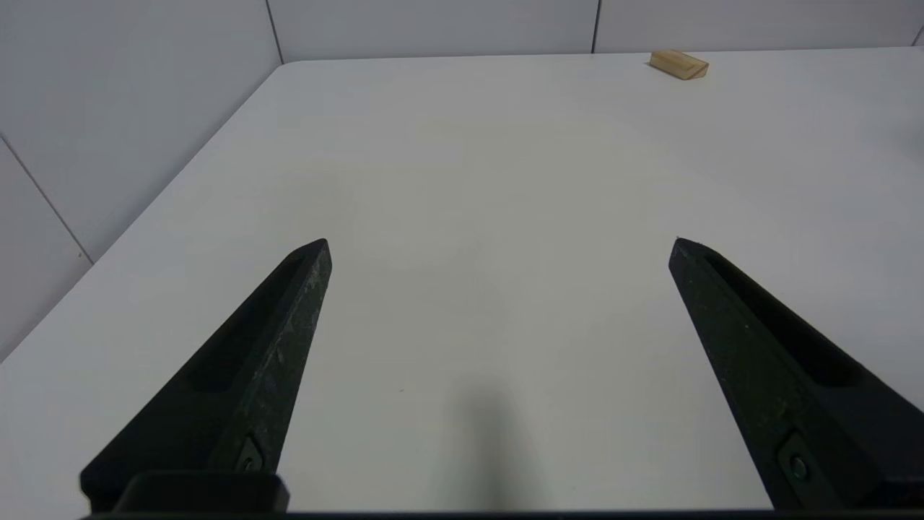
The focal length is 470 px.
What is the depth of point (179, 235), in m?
0.348
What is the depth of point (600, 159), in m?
0.403
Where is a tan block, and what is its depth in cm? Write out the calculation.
Pixel: (679, 64)
Opposite edges: (651, 53), (704, 75)
Apparent size = sqrt((704 - 651)^2 + (75 - 53)^2) = 57 px
Real size: about 6.6 cm
Distance from the camera = focal length * real size / apparent size = 470 * 6.6 / 57 = 54.4 cm
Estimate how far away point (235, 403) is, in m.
0.070
